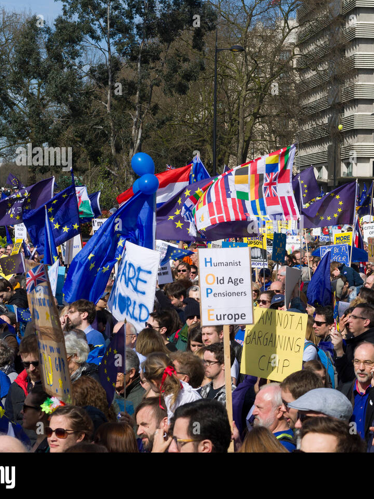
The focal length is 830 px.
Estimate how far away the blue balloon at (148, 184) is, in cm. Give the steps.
Opposite edges: (135, 182), (158, 182)
Physical size: about 32.1 cm
Apparent size = 158 - 135 = 23 px
Distance from the camera = focal length * physical size / apparent size = 830 * 32.1 / 23 = 1158.4 cm
